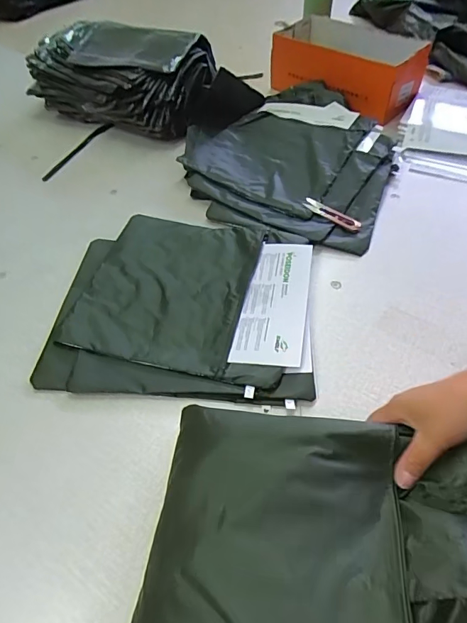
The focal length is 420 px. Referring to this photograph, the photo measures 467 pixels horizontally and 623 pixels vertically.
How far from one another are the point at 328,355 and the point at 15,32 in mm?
1352

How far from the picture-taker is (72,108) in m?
0.88

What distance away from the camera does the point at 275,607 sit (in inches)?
12.18

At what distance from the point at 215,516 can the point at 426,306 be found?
1.303 feet

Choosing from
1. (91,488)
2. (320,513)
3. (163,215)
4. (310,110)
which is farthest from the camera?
(310,110)

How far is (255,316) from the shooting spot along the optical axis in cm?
55.5

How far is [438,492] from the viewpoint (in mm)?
353

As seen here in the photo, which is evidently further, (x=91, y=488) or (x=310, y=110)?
(x=310, y=110)

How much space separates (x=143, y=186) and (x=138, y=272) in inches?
9.00

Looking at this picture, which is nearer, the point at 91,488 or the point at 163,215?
the point at 91,488

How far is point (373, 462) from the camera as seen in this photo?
374 mm

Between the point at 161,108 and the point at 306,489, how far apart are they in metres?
0.71

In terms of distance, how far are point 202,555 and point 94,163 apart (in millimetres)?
694

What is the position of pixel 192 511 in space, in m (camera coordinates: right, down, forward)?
(-0.036, 0.175, 0.366)

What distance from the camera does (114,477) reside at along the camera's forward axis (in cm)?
44.4

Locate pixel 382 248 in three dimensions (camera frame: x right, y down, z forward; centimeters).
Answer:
(23.3, -9.8, 65.3)

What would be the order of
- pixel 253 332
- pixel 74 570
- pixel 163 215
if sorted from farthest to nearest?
1. pixel 163 215
2. pixel 253 332
3. pixel 74 570

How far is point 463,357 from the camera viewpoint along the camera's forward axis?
51.7 cm

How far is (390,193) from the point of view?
73.4 cm

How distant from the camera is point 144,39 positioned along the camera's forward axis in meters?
0.81

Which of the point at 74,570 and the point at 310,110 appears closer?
the point at 74,570

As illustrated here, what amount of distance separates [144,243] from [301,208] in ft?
0.86

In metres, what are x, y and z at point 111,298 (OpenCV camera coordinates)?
(-0.170, -0.018, 0.586)
